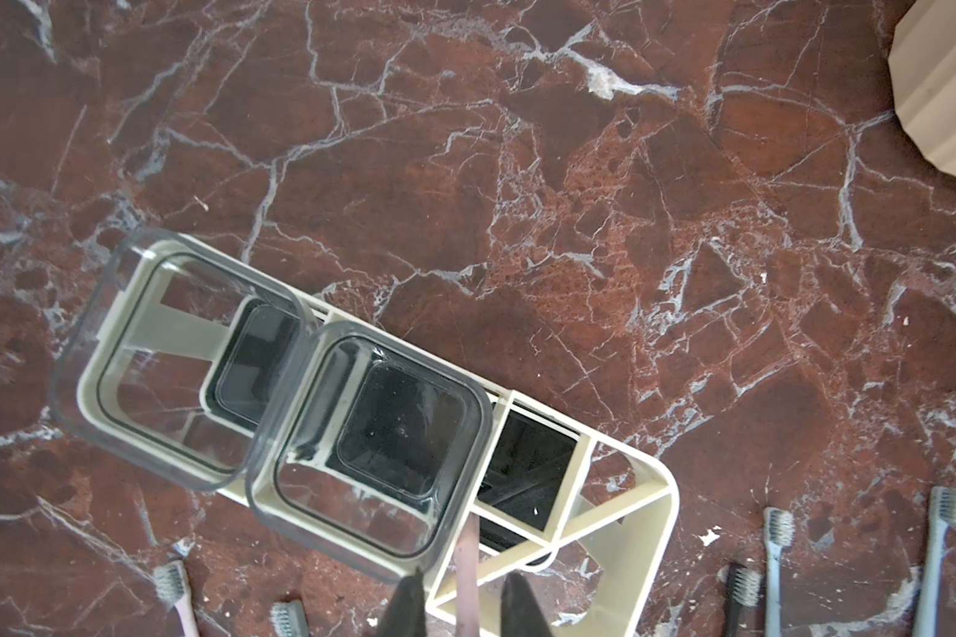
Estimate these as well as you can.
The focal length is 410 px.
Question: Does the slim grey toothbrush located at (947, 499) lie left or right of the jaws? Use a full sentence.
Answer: The lateral correction needed for the slim grey toothbrush located at (947, 499) is to the right.

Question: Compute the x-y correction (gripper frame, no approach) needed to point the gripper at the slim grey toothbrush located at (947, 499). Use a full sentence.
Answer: Aligning the claw with the slim grey toothbrush located at (947, 499) in the end effector's frame takes 31.4 cm to the right and 10.5 cm down.

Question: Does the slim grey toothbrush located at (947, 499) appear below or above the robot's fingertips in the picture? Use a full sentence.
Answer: The slim grey toothbrush located at (947, 499) appears above the robot's fingertips in the picture.

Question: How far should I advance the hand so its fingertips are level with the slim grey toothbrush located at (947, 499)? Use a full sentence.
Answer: Projected onto the approach axis, the distance from the fingertips to the slim grey toothbrush located at (947, 499) comes to 13.7 cm.

